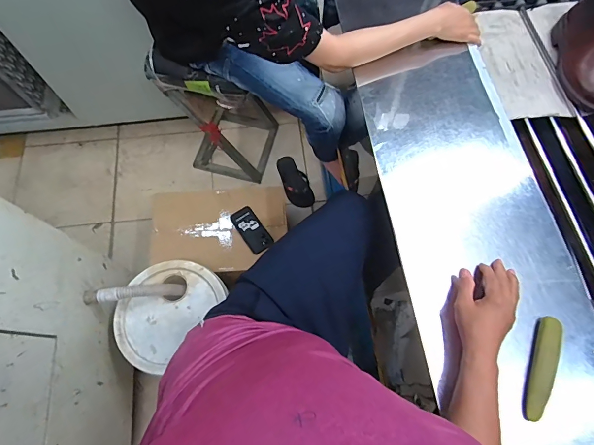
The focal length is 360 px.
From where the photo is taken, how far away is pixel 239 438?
0.648ft

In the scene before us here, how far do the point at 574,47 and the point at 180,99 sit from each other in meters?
1.015

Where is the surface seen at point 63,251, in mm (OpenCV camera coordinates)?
(-549, 68, 842)

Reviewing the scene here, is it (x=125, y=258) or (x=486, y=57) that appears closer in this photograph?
(x=486, y=57)

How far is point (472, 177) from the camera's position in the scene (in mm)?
692

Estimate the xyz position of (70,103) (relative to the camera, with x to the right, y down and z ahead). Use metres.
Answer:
(-0.844, -0.445, 1.332)

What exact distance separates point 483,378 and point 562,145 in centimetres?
57.8

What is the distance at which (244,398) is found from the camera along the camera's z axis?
0.766 feet

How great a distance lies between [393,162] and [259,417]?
0.569m

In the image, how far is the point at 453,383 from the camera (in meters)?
0.531

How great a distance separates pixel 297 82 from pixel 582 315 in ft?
2.335

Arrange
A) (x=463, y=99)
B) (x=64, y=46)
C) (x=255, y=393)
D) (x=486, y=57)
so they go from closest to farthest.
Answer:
(x=255, y=393) < (x=463, y=99) < (x=486, y=57) < (x=64, y=46)

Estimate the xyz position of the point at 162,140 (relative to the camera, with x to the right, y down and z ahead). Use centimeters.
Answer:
(-57.7, -35.5, 153.8)

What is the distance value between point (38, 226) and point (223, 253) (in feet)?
1.692

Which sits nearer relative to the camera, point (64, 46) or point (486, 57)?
point (486, 57)

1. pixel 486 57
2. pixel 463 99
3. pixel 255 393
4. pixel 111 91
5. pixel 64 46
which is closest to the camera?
pixel 255 393

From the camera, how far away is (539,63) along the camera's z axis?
2.793 ft

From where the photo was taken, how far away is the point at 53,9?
108.6 centimetres

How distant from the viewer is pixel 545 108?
32.05 inches

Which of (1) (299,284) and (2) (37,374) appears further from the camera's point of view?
(2) (37,374)

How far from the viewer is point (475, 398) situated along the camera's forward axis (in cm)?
51.2

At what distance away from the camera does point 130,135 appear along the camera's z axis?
1547mm

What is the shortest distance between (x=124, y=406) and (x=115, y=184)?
0.840 metres
